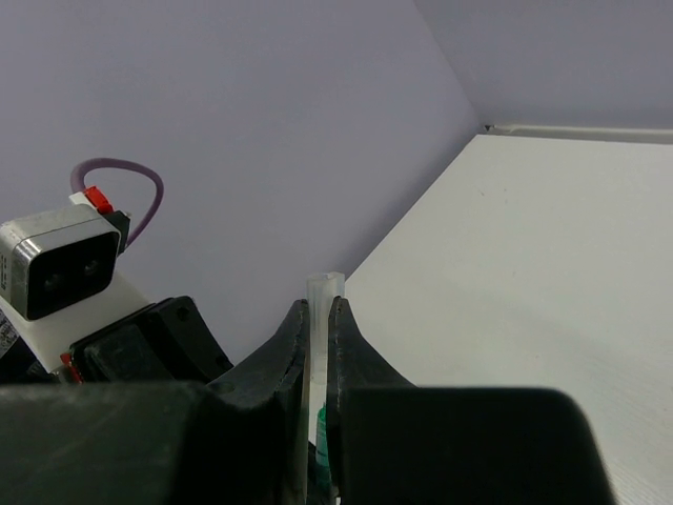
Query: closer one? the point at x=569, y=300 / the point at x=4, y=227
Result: the point at x=4, y=227
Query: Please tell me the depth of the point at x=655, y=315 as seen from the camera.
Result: 15.6 inches
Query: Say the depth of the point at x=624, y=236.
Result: 18.6 inches
